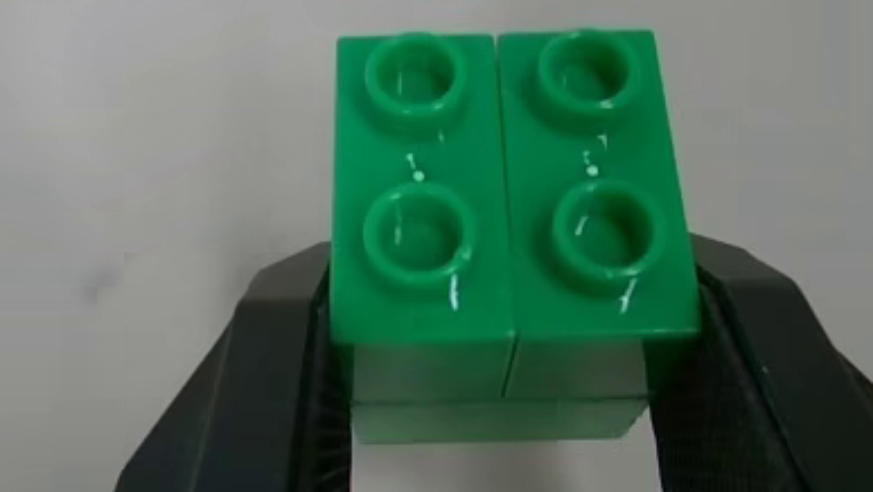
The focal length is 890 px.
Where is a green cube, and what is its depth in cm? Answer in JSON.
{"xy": [605, 294], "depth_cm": 7.7}
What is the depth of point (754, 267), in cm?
8.0
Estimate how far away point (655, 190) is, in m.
0.083
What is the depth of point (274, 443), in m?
0.064
